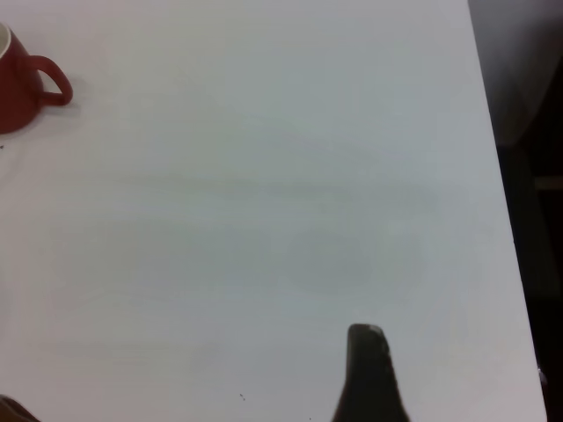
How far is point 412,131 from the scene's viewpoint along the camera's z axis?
580 millimetres

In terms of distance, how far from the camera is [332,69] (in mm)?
617

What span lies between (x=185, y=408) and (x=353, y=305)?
0.169m

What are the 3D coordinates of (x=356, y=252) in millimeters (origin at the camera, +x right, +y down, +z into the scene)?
(76, 36, 510)

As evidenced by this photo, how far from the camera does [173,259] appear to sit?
49.9cm

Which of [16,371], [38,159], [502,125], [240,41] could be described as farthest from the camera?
[502,125]

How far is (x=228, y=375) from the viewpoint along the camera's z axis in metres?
0.452

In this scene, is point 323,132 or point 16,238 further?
point 323,132

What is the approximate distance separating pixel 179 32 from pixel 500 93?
2.163ft

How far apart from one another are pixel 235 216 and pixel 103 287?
13.8cm

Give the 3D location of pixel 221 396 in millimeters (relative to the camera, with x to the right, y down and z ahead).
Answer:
(-46, 150, 444)

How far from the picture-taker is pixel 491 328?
480 mm

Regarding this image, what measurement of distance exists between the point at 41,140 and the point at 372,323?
14.93 inches

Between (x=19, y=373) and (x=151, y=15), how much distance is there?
0.426 metres

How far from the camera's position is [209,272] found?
495mm

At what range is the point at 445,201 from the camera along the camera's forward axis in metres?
0.540

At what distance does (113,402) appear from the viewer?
0.439 meters

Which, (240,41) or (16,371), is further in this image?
(240,41)

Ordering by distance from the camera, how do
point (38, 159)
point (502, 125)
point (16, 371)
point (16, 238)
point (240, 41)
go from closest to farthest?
point (16, 371), point (16, 238), point (38, 159), point (240, 41), point (502, 125)

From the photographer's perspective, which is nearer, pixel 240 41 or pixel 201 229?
pixel 201 229

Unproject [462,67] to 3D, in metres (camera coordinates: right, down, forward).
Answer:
(0.215, -0.172, 0.626)

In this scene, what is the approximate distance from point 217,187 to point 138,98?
14.4cm

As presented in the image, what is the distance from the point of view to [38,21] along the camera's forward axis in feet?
2.082
